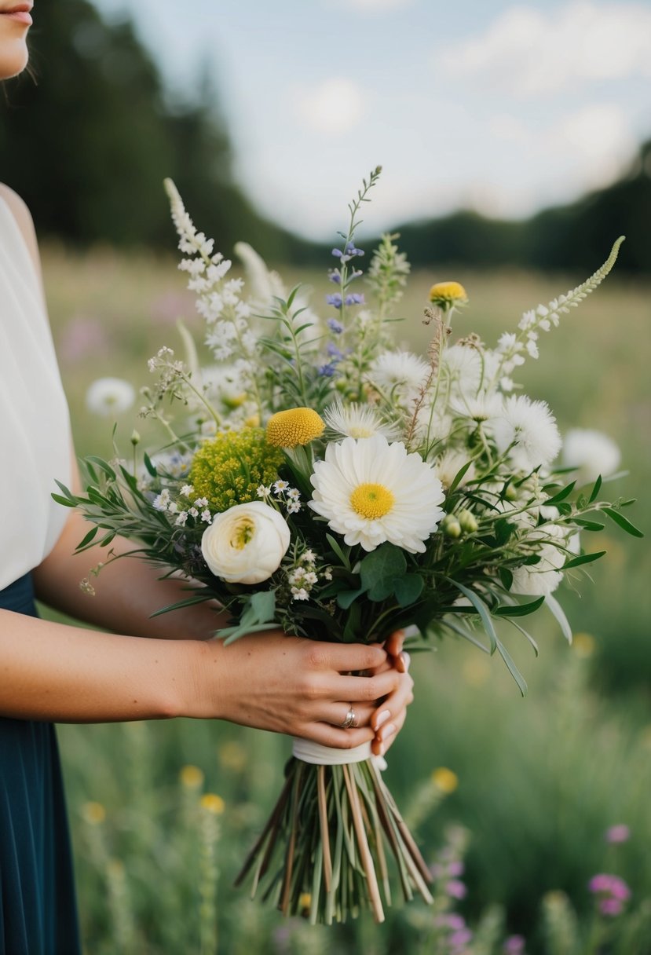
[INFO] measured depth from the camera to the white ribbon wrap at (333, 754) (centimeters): 83.4
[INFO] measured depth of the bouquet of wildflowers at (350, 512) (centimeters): 72.3
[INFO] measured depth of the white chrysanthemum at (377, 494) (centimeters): 72.4
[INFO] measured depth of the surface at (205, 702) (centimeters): 77.5
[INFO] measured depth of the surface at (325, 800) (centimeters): 84.5
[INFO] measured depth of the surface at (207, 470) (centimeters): 76.0
